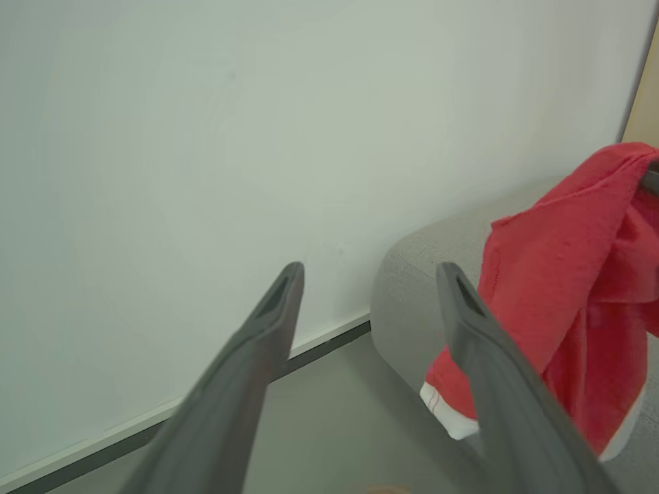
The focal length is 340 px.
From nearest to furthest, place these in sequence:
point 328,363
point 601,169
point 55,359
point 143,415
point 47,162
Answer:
point 601,169
point 47,162
point 55,359
point 143,415
point 328,363

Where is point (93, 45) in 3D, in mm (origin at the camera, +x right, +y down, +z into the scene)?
(-268, -229, 402)

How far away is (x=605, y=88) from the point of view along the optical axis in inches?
40.86

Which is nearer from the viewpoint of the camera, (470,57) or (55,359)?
(55,359)

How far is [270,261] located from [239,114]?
0.25 m

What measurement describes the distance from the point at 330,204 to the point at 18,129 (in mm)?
435

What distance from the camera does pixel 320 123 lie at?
0.58 meters

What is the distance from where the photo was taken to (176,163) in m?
0.49

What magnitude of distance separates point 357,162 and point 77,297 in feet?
1.62

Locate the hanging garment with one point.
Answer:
(580, 289)

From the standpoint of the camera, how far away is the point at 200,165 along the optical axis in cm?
50.9

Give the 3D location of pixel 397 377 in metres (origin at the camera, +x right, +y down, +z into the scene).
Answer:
(0.151, 0.291, 0.714)

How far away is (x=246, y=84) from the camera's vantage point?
1.636 feet

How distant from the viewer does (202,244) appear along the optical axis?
55.3cm

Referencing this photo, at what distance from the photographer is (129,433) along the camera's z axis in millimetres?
598

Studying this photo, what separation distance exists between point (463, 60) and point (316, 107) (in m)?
0.36

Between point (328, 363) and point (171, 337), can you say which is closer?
point (171, 337)

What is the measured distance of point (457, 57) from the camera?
0.67m
